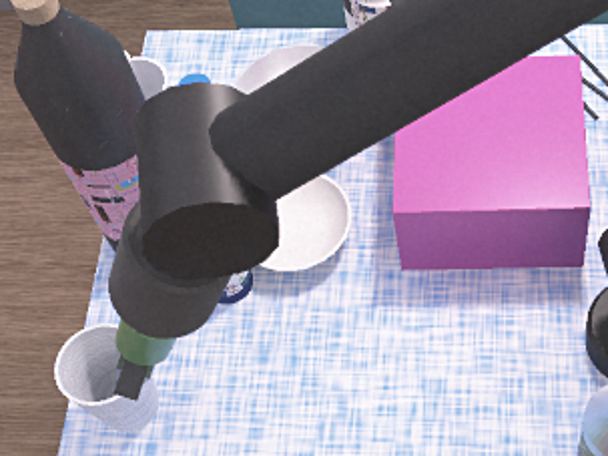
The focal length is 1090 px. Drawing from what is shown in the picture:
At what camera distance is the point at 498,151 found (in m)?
0.949

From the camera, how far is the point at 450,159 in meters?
0.953

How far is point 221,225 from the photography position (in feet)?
1.906

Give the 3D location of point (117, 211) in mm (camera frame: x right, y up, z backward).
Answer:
(-162, 13, -984)

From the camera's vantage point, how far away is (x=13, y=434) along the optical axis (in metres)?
2.053

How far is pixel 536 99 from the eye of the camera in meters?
0.973

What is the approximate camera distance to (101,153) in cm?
91.5

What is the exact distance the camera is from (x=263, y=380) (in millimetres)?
976

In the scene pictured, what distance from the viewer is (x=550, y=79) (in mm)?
983

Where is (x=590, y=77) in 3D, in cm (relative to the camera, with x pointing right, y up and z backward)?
(29.1, 15.3, -110.1)

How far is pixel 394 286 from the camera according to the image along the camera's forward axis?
100.7cm
